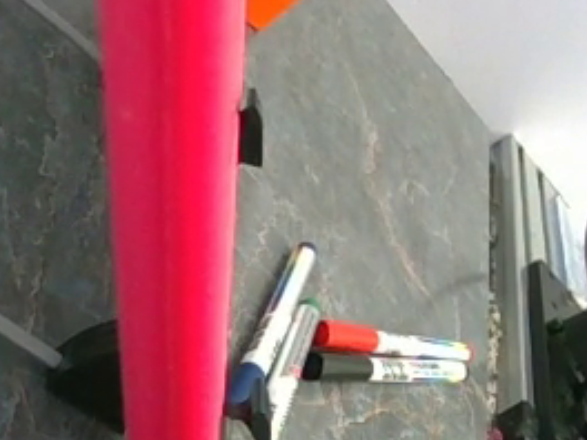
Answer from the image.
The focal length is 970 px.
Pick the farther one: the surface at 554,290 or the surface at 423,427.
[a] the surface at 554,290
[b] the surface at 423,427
a
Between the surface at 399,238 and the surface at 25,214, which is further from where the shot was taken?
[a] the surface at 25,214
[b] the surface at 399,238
b
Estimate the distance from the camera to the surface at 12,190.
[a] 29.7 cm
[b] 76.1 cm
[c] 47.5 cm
a
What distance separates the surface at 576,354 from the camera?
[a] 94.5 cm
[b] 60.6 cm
b
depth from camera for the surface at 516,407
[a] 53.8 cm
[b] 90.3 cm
a
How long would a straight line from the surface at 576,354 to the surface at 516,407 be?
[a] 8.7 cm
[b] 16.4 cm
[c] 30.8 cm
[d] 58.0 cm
a
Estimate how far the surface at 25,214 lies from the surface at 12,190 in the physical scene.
0.9 cm
